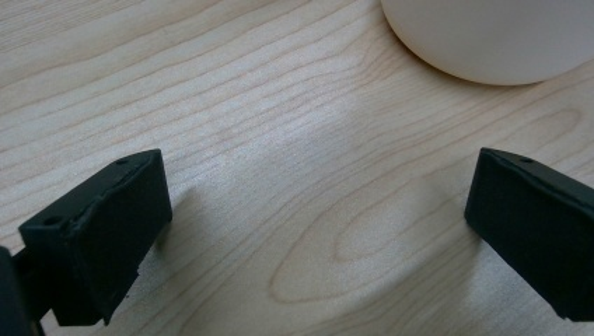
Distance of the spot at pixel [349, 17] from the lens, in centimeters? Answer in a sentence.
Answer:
In camera coordinates, the spot at pixel [349, 17] has a depth of 12.5 centimeters.
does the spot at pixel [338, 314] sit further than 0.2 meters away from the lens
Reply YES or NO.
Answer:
NO
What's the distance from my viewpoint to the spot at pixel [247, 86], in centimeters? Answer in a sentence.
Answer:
The distance from the camera to the spot at pixel [247, 86] is 11.2 centimeters.
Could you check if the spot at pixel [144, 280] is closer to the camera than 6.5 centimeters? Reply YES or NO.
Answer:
NO
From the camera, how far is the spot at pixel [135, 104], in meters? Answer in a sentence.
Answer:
The estimated depth of the spot at pixel [135, 104] from the camera is 0.108 meters.
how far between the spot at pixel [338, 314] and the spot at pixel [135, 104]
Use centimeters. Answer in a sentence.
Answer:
Measured in 3D, the distance from the spot at pixel [338, 314] to the spot at pixel [135, 104] is 9.7 centimeters.
